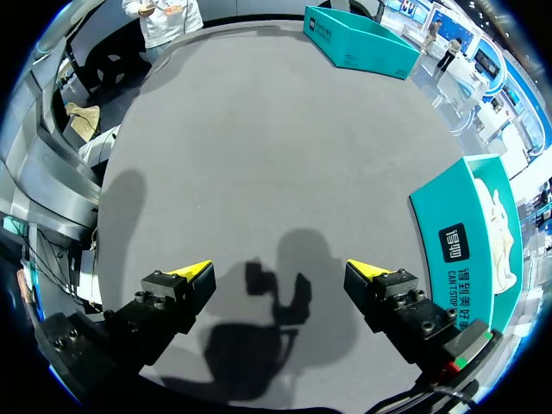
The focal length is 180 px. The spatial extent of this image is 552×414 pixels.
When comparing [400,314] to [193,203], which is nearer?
[400,314]

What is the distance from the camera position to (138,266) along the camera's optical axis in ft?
0.698

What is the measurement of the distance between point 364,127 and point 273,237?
0.926ft

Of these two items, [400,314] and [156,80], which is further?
[156,80]

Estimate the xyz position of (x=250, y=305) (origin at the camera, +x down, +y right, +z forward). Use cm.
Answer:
(14.1, -3.9, 20.9)

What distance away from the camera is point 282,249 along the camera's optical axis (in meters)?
0.239

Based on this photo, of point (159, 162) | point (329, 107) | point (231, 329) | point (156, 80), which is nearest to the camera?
point (231, 329)

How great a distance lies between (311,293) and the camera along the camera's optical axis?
0.218m

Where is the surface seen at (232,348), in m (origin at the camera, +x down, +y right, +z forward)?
(0.205, -0.065, 0.183)

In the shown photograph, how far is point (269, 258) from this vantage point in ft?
0.767

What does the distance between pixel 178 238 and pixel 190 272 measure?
186 mm

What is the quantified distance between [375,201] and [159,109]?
0.498 metres

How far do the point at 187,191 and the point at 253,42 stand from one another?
58.6 centimetres

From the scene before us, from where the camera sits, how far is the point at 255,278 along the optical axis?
0.733 ft

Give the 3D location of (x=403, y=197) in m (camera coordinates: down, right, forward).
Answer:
(-0.002, 0.220, 0.274)

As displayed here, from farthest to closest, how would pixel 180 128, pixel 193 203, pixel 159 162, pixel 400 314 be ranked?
pixel 180 128 > pixel 159 162 > pixel 193 203 > pixel 400 314

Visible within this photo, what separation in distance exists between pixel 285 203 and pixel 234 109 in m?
0.220

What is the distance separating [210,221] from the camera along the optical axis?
248mm

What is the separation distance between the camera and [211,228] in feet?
0.803

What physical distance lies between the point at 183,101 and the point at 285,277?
1.380 feet

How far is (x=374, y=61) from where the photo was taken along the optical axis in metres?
0.381

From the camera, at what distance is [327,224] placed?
0.831ft

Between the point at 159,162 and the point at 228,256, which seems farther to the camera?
the point at 159,162
